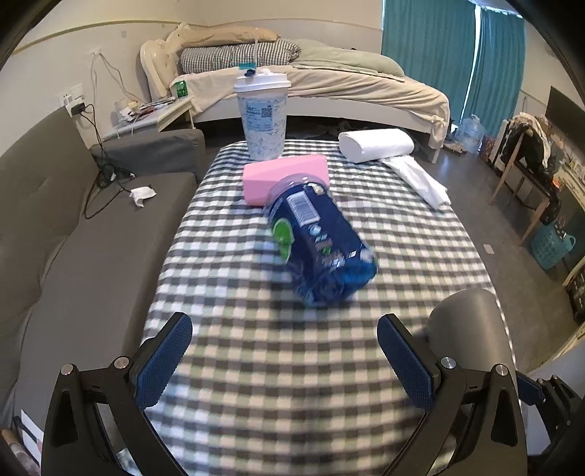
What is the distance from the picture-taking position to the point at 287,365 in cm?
16.1

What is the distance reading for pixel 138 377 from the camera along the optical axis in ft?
0.186

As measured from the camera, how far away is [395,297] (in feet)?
0.647

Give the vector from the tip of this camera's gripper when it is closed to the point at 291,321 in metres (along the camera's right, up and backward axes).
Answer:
(0.007, -0.025, -0.056)

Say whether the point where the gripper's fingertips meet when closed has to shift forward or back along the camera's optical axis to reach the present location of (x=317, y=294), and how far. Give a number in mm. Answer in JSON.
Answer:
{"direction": "forward", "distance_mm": 40}

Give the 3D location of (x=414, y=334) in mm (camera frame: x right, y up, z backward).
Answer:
(121, -77, -172)

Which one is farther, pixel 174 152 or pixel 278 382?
pixel 174 152

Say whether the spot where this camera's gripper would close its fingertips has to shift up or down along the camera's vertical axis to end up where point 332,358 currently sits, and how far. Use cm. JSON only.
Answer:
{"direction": "down", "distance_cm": 5.2}

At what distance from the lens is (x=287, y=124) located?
1.592 metres

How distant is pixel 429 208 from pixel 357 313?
8.51 inches

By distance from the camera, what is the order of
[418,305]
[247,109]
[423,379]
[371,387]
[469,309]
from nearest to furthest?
[423,379] < [469,309] < [371,387] < [418,305] < [247,109]

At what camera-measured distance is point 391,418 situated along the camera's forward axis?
12.6cm

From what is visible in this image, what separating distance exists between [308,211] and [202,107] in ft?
4.895

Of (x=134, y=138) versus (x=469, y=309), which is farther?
(x=134, y=138)

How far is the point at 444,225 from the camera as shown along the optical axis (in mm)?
261

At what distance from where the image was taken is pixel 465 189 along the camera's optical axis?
1247mm

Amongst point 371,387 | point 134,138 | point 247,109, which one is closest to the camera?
point 371,387

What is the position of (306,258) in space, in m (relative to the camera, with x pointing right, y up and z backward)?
(0.017, -0.005, -0.161)

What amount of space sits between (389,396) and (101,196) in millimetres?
1049

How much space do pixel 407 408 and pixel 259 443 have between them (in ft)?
0.395

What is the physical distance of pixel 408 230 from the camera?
0.833ft

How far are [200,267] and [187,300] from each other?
3.7 cm

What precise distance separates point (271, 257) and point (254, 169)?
105 mm

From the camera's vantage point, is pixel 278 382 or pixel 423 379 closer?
pixel 423 379

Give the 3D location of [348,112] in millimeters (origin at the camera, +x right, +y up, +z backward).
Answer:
(431, 914, -1244)

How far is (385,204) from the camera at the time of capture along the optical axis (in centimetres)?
28.1

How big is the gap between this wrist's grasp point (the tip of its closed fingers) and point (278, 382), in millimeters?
70
